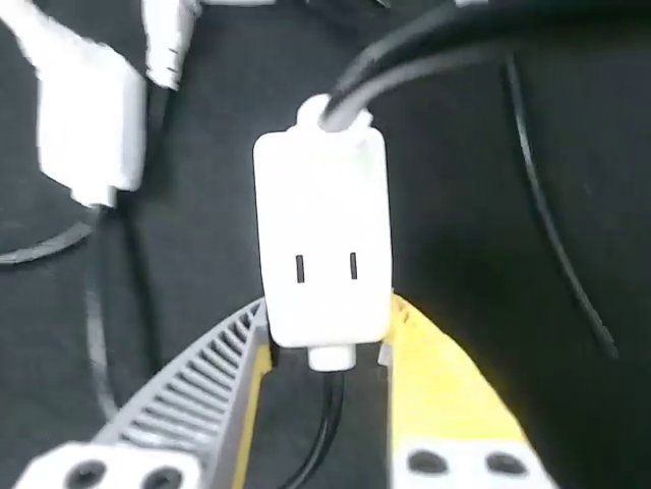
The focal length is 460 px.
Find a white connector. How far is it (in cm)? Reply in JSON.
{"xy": [321, 194], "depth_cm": 10.5}
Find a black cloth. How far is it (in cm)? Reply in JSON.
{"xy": [475, 265], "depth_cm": 17.5}
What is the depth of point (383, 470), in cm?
16.9
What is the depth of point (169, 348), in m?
0.178
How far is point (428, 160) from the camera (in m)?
0.180
